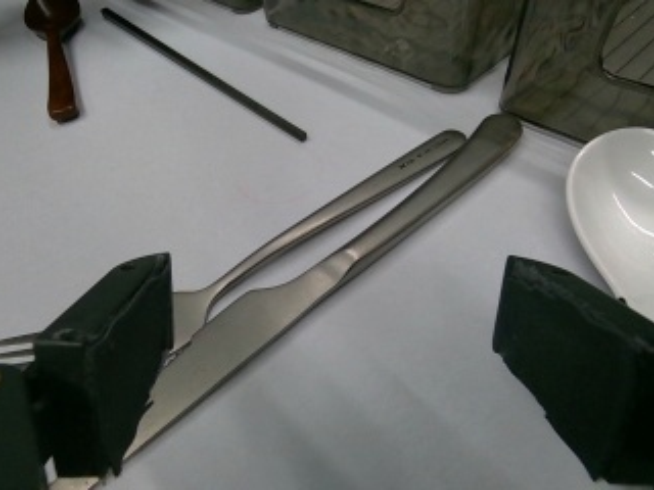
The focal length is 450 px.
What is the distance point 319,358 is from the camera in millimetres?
138

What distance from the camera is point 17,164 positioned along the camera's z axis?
21.5 centimetres

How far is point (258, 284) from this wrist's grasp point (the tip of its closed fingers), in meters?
0.051

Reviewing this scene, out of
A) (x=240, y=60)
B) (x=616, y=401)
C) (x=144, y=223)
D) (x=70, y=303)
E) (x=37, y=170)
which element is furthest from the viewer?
(x=240, y=60)

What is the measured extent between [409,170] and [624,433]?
133mm

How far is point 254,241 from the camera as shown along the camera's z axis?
170 mm

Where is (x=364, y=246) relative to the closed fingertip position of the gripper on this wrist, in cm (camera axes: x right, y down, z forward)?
(1.4, -0.6, 4.7)

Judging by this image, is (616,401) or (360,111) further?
(360,111)

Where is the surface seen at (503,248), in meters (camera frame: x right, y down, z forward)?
(0.061, 0.001, 0.160)

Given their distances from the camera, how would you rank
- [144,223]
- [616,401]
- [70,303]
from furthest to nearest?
[144,223] → [70,303] → [616,401]

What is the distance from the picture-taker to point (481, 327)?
0.462 feet

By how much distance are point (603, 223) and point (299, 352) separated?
11.0 centimetres

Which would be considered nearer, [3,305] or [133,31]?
[3,305]

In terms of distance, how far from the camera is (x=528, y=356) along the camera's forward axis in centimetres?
8.7

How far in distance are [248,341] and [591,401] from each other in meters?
0.095

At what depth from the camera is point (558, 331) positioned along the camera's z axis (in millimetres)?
79

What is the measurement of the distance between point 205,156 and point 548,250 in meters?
0.149

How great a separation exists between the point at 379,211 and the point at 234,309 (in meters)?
0.068

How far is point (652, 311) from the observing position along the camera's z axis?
0.441 ft

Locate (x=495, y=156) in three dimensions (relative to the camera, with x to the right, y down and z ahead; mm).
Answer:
(68, -36, 186)

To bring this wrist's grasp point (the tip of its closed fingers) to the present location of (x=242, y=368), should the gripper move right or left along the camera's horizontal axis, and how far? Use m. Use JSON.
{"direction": "left", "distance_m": 0.026}

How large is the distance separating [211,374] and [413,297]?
70mm

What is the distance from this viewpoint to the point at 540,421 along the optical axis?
122 millimetres

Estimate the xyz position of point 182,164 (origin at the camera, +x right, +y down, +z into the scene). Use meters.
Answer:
(-0.068, -0.038, 0.205)

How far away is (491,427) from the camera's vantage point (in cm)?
12.2

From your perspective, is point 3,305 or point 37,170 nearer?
point 3,305

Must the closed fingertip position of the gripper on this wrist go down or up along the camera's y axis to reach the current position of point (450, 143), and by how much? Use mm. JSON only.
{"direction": "up", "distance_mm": 50}
